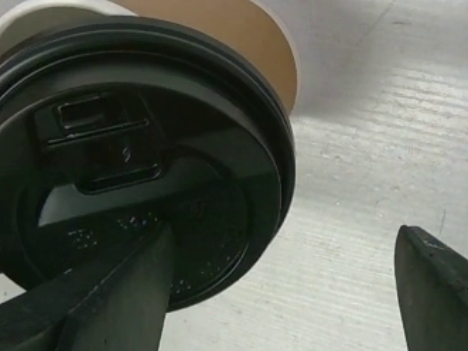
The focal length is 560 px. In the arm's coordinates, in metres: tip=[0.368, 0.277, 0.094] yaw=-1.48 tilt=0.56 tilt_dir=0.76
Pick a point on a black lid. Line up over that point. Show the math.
Black lid: at (115, 125)
Where the gripper would land: (281, 235)
Gap right in the image ~ -0.032 m
Gap up in the image ~ 0.034 m
Image right, in the arm's axes = (cos(yaw), sin(yaw)) = (cos(-1.48), sin(-1.48)) = (0.091, -0.996)
Image up, in the arm's axes = (-sin(yaw), cos(yaw)) = (0.996, 0.091)
Move = gap right * image right + gap up * image up = -0.032 * (0.091, -0.996) + 0.034 * (0.996, 0.091) = (0.031, 0.035) m
Goal = tip + move = (0.368, 0.277) + (0.031, 0.035) = (0.399, 0.312) m
Distance to move = sqrt(0.031**2 + 0.035**2) = 0.047 m
Lined up before moving (within 0.02 m)? 0.047 >= 0.02, so no
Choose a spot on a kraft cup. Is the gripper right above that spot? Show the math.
Kraft cup: at (234, 19)
Where the gripper would land: (281, 235)
Gap right in the image ~ -0.040 m
Gap up in the image ~ 0.045 m
Image right, in the arm's axes = (cos(yaw), sin(yaw)) = (cos(-1.48), sin(-1.48)) = (0.091, -0.996)
Image up, in the arm's axes = (-sin(yaw), cos(yaw)) = (0.996, 0.091)
Move = gap right * image right + gap up * image up = -0.040 * (0.091, -0.996) + 0.045 * (0.996, 0.091) = (0.041, 0.044) m
Goal = tip + move = (0.368, 0.277) + (0.041, 0.044) = (0.409, 0.321) m
Distance to move = sqrt(0.041**2 + 0.044**2) = 0.060 m
Lined up (within 0.02 m)? 0.060 >= 0.02, so no
